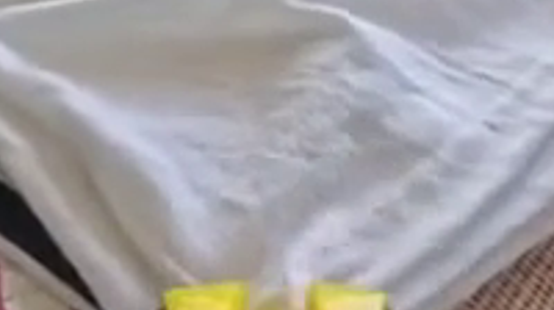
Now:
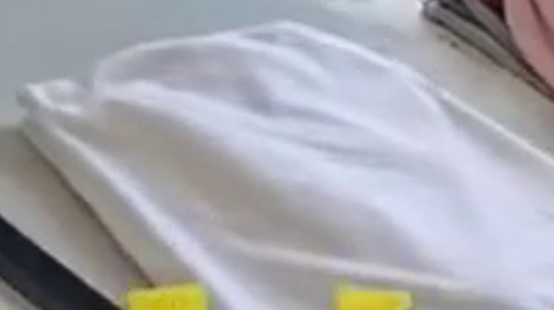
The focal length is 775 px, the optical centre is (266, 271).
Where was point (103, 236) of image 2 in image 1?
out of view
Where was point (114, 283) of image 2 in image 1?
out of view
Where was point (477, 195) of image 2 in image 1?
out of view
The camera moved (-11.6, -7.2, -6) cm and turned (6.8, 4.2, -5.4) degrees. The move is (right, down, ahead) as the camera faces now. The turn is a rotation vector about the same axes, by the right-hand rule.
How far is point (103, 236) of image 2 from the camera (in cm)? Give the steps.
In image 1: out of view, so can't triangulate
Depth by eye ≈ 41.6 cm
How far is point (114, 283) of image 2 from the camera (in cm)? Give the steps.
In image 1: out of view, so can't triangulate
Depth by eye ≈ 38.7 cm
